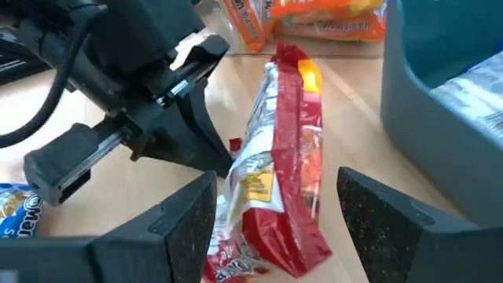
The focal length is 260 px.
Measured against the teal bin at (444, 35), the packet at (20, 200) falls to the left in the image.
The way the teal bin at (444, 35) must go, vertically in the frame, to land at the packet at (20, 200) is down.
